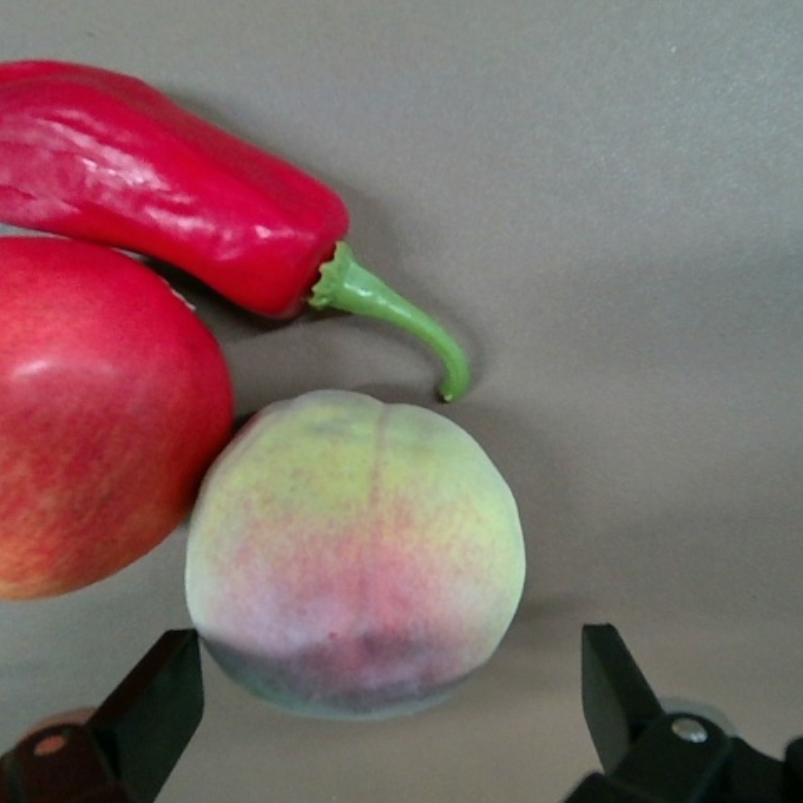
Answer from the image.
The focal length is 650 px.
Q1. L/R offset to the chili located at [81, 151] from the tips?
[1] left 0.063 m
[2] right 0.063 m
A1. [1] left 0.063 m

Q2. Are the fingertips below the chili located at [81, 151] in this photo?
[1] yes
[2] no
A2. [1] yes

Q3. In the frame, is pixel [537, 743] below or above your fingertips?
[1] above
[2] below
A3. [2] below

